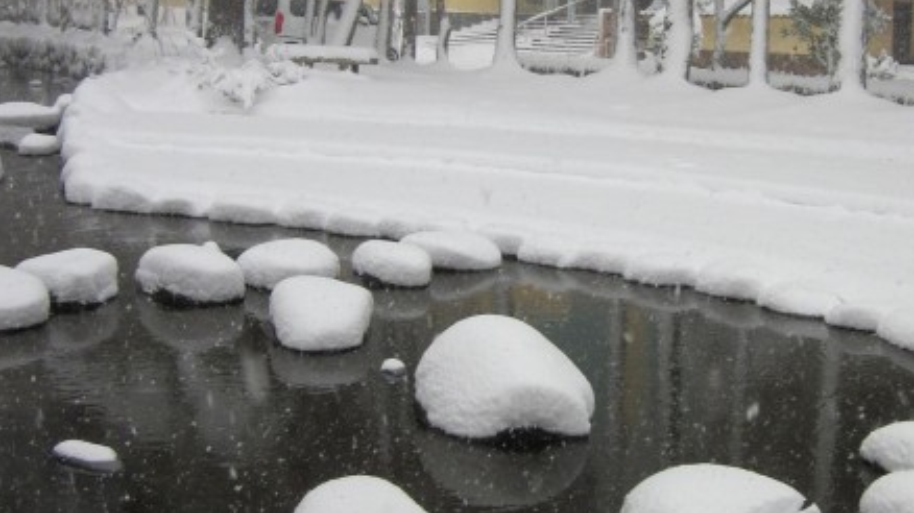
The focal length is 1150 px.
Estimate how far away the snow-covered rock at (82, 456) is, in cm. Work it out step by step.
Opposite edges: (53, 447), (120, 462)
Real size ≈ 32.3 cm
Apparent size = √((120 - 53)² + (462 - 447)²) = 69 px
Distance from the camera = focal length · real size / apparent size = 1150 · 32.3 / 69 = 538.3 cm
